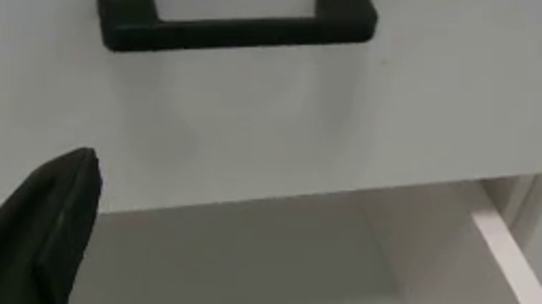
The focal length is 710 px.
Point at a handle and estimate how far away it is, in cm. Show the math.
Location: (343, 22)
Edge pixels: (102, 23), (376, 18)
Size in the image = √((376 − 102)² + (23 − 18)²) = 274 px
True size ≈ 10.4 cm
Distance = focal length × true size / size in the image = 710 × 10.4 / 274 = 26.9 cm
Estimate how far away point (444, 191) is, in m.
0.45
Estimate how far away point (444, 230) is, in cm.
45.0
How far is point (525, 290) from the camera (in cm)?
38.6
